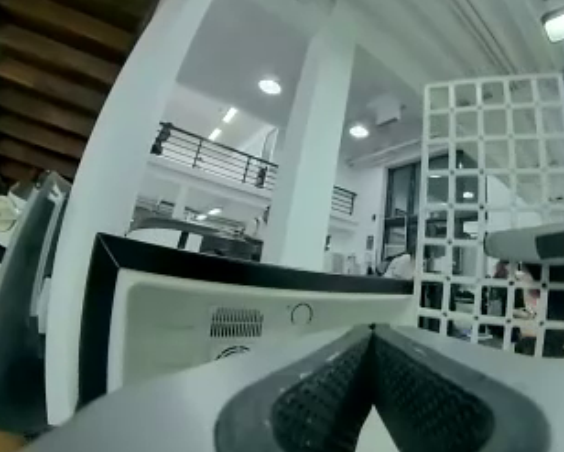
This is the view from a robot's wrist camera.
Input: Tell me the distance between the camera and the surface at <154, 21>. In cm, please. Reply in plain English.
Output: Looks like 119 cm.
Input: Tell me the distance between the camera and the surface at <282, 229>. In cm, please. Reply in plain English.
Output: Looks like 126 cm.
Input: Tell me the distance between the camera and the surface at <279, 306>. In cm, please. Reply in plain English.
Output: Looks like 51 cm.
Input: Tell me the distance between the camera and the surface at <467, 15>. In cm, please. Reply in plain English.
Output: Looks like 123 cm.
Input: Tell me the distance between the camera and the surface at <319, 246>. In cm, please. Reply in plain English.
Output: Looks like 132 cm.
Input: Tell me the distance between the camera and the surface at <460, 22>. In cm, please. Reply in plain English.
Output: Looks like 133 cm.
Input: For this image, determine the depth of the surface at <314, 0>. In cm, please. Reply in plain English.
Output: It's about 139 cm away.
